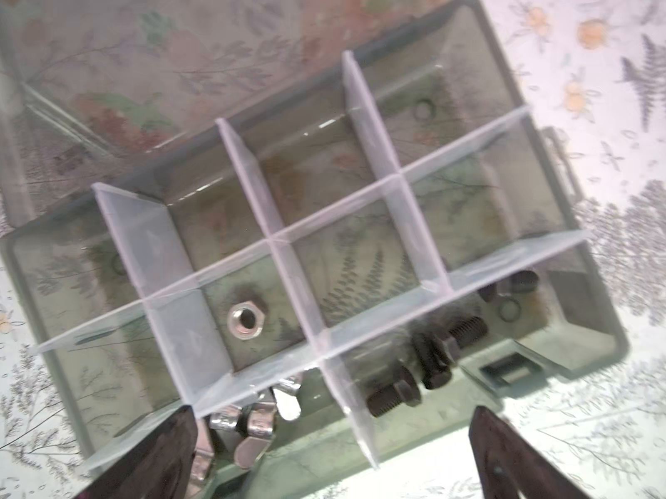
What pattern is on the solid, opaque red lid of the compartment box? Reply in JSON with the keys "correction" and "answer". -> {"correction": "The lid is not solid red; it is see-through.", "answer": "The plant and flower pattern seen there belongs to the surface underneath, showing through the lid."}
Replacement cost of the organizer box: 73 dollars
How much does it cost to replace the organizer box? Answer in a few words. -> 73 dollars
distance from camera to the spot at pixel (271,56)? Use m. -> 0.203 metres
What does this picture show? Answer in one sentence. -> An open, see-through plastic organizer box with small metal hardware in some of its compartments sits on a surface with a plant and flower pattern.
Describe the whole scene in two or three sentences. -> A translucent plastic box with dividers lies open at an angle on a pale surface printed with flowers and ferns. Dark bolts, shiny metal pieces and a single hex nut sit in separate compartments, while several other compartments are empty. Two dark gripper fingertips reach in from the bottom edge of the view.
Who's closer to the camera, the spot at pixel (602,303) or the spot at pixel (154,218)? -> The spot at pixel (602,303)
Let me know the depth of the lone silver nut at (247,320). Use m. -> 0.197 metres
